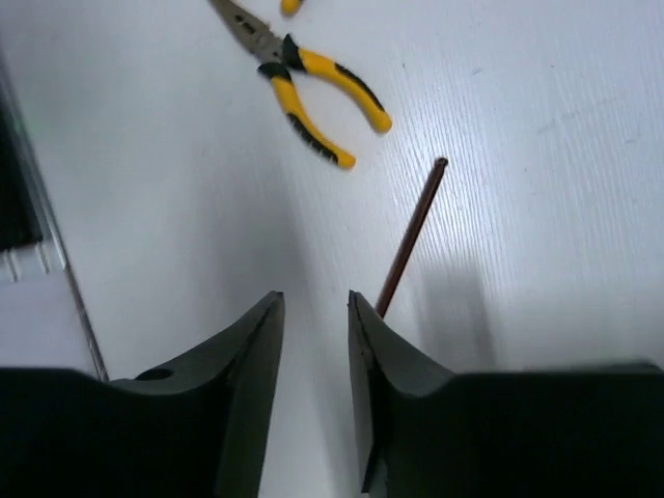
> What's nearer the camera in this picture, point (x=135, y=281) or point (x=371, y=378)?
Point (x=371, y=378)
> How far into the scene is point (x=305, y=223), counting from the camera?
~311 millimeters
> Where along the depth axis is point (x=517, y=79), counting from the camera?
~286 millimeters
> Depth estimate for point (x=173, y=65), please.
~301 millimeters
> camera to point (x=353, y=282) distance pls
~316 millimeters
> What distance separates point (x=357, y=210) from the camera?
~307 millimeters
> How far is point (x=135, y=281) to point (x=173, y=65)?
~171 millimeters
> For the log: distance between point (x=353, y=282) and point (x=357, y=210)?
~56 millimeters
